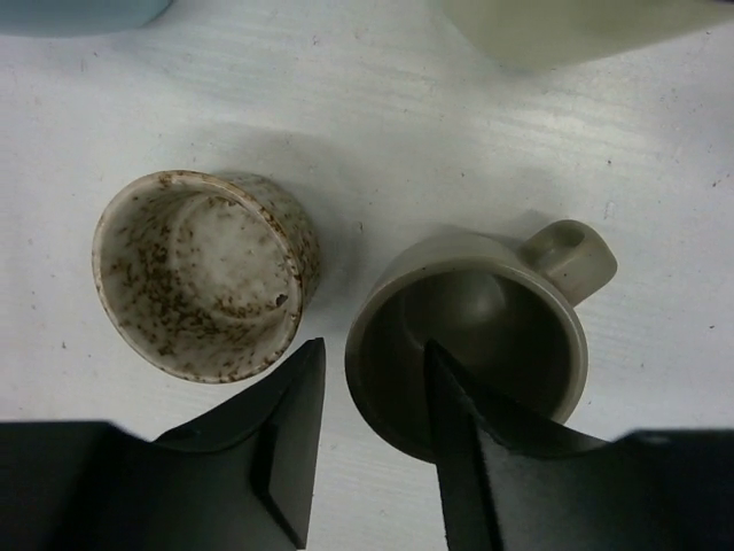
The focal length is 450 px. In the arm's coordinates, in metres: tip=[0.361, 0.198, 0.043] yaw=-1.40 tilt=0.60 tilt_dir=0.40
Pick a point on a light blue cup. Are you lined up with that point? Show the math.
Light blue cup: pixel (37, 17)
Going straight down, the gripper lands at: (371, 336)
Gap right in the image ≈ -0.085 m
Gap up in the image ≈ 0.093 m
Image right, in the arm's axes = (cos(yaw), sin(yaw)) = (cos(-1.40), sin(-1.40)) = (0.170, -0.985)
Image up, in the arm's axes = (-sin(yaw), cos(yaw)) = (0.985, 0.170)
Move = gap right · image right + gap up · image up = -0.085 · (0.170, -0.985) + 0.093 · (0.985, 0.170) = (0.077, 0.100) m
New position = tip + move = (0.361, 0.198) + (0.077, 0.100) = (0.438, 0.298) m
Length of the move = √(0.077² + 0.100²) = 0.126 m
Lined up (within 0.02 m)? 0.126 ≥ 0.02, so no
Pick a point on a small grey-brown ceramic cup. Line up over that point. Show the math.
Small grey-brown ceramic cup: pixel (204, 258)
Going straight down, the gripper lands at: (371, 336)
Gap right in the image ≈ -0.070 m
Gap up in the image ≈ 0.018 m
Image right, in the arm's axes = (cos(yaw), sin(yaw)) = (cos(-1.40), sin(-1.40)) = (0.170, -0.985)
Image up, in the arm's axes = (-sin(yaw), cos(yaw)) = (0.985, 0.170)
Move = gap right · image right + gap up · image up = -0.070 · (0.170, -0.985) + 0.018 · (0.985, 0.170) = (0.006, 0.072) m
New position = tip + move = (0.361, 0.198) + (0.006, 0.072) = (0.367, 0.270) m
Length of the move = √(0.006² + 0.072²) = 0.072 m
Already lined up (within 0.02 m)? 0.072 ≥ 0.02, so no
